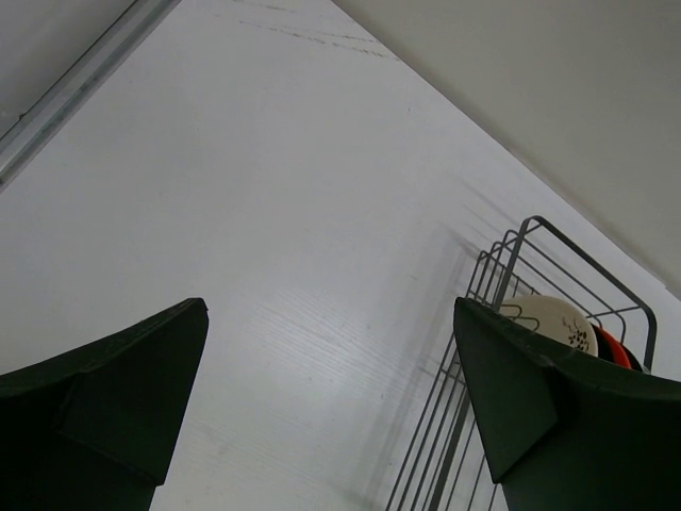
the point at (212,425) depth:
38.7 cm
closer one (the point at (450,244), the point at (150,16)):
the point at (150,16)
the point at (414,251) depth:
52.7 cm
farther from lens, the point at (485,42) or the point at (118,125):
the point at (485,42)
